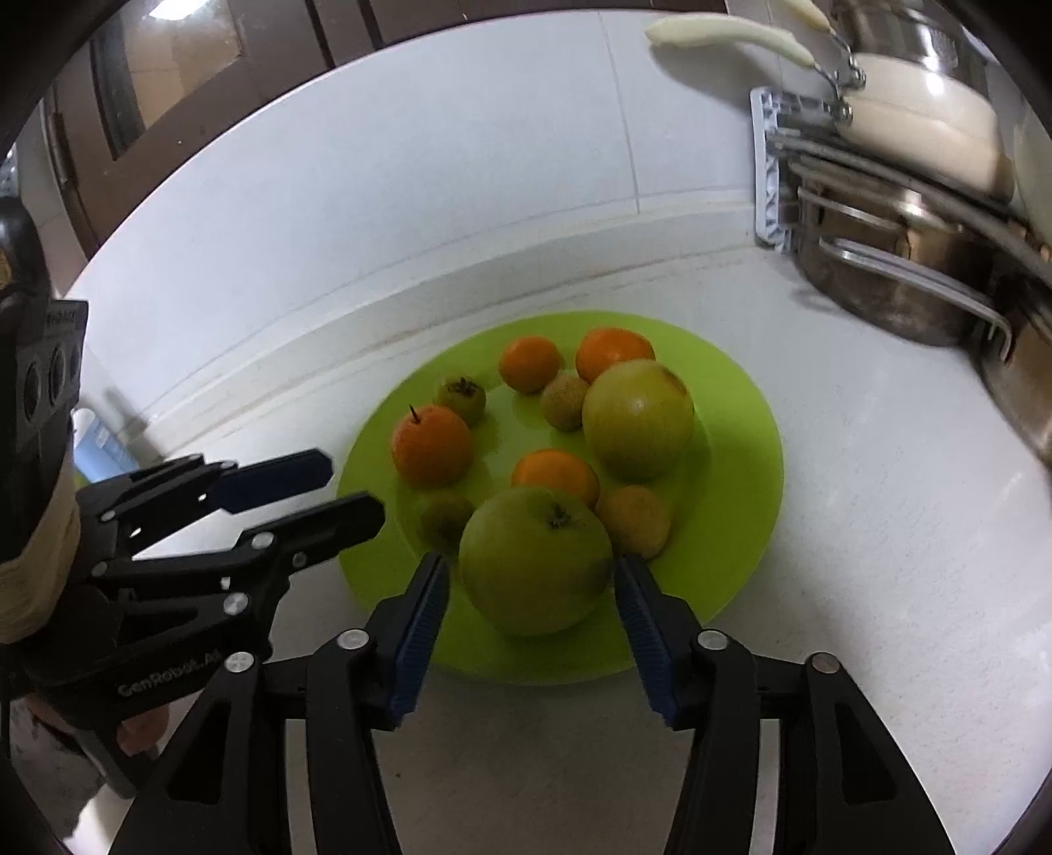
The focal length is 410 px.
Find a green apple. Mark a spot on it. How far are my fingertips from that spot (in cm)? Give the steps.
Where the fingertips would meet: at (535, 563), depth ≈ 12.9 cm
Green apple: at (637, 414), depth ≈ 15.2 cm
Forward = object depth − fingertip depth = 15.2 − 12.9 = 2.3 cm
Right of the fingertips ≈ 3.9 cm
Down from the fingertips ≈ -5.1 cm
Distance = √(forward² + right² + down²) = √(2.3² + 3.9² + (-5.1)²) = 6.8 cm
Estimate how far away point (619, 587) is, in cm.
10.6
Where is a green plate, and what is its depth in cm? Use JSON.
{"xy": [724, 491], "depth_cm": 15.2}
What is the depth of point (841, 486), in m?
0.151
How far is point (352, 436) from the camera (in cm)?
25.6
